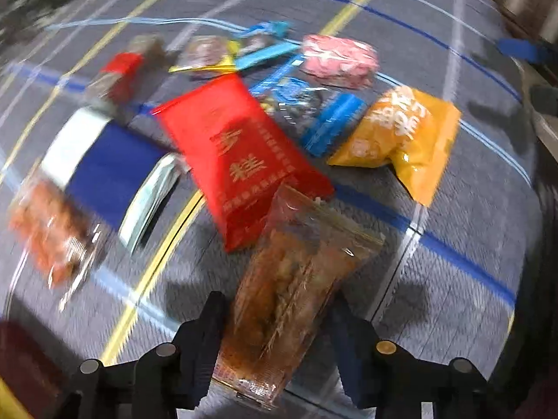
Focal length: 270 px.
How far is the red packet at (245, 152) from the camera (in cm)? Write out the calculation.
Physical span ≈ 5.1 cm
Edge pixels: (195, 180), (283, 133)
Span in the image = √((283 - 195)² + (180 - 133)²) = 100 px
Distance = focal length × physical span / span in the image = 270 × 5.1 / 100 = 13.8 cm
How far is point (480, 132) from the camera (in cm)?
14.7
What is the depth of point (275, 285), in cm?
10.6
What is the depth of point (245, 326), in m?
0.102
